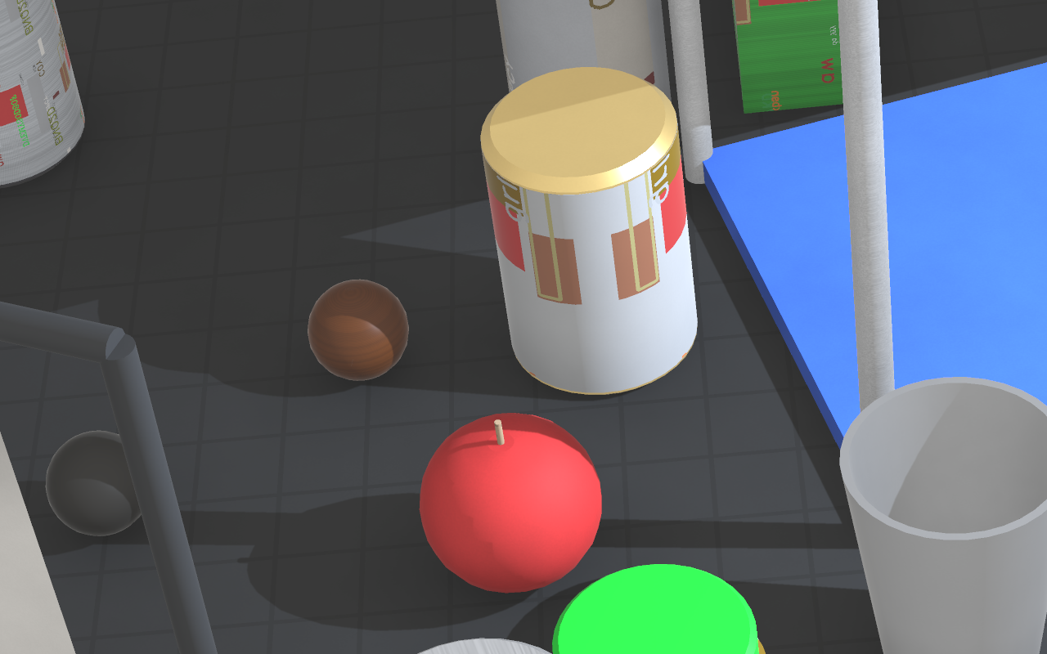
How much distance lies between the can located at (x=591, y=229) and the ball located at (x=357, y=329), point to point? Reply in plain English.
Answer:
Estimated: 112 mm.
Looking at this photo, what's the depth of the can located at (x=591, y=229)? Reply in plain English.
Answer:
Roughly 1148 mm.
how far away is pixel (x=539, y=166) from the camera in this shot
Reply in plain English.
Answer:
It's roughly 1144 mm from the lens.
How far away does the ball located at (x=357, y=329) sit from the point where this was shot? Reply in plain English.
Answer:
The depth is 1204 mm.
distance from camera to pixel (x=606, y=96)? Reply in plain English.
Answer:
It's roughly 1171 mm from the lens.
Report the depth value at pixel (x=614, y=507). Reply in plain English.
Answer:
I'd estimate 1164 mm.
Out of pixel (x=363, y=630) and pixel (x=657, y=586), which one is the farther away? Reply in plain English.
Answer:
It would be pixel (x=363, y=630).
